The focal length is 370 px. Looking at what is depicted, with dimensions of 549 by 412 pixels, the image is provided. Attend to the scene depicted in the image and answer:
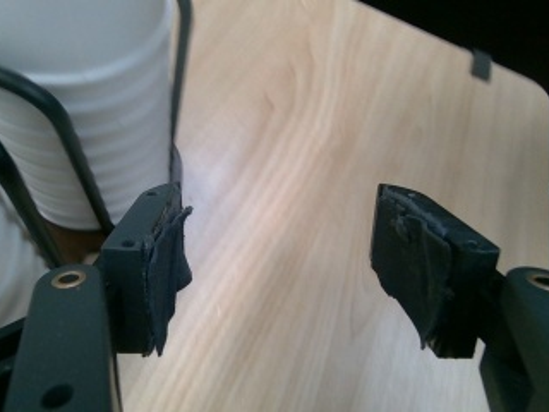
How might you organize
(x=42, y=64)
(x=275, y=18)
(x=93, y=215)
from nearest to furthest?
1. (x=42, y=64)
2. (x=93, y=215)
3. (x=275, y=18)

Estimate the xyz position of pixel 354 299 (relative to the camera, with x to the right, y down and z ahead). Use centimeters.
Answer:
(5.0, 5.9, 24.2)

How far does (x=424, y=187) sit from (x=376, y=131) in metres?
0.062

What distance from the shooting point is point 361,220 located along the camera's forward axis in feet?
0.900

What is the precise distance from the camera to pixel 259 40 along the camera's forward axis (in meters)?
0.350

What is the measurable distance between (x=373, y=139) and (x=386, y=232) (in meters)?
0.230

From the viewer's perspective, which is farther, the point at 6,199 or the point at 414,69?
the point at 414,69

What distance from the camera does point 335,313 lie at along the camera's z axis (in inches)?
9.19

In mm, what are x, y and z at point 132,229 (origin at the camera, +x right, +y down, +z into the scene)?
(-30, 5, 78)

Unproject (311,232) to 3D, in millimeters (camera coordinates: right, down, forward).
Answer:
(25, 18, 258)

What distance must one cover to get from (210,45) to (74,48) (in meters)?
0.237

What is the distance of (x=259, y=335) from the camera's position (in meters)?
0.215

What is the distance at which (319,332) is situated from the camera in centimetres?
22.5

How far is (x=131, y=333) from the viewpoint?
0.075m

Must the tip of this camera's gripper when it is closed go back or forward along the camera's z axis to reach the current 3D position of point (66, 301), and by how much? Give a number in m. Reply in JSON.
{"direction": "back", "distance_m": 0.052}

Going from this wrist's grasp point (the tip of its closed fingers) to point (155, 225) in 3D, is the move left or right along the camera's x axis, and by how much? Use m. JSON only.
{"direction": "left", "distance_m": 0.026}

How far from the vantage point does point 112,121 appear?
14.3 cm

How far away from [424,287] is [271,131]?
0.226 m

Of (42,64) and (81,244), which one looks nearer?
(42,64)

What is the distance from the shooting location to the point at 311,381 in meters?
0.209

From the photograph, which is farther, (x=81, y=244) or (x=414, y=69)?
(x=414, y=69)

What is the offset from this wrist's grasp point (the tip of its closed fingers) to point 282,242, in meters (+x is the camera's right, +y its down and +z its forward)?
(0.005, 0.022, 0.137)

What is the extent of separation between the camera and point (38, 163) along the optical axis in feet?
0.509

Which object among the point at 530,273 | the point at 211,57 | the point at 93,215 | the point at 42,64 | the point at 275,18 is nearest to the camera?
the point at 530,273

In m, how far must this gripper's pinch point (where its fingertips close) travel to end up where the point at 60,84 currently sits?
0.083

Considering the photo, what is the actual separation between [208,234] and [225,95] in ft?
0.419

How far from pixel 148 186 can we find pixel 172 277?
12.4 centimetres
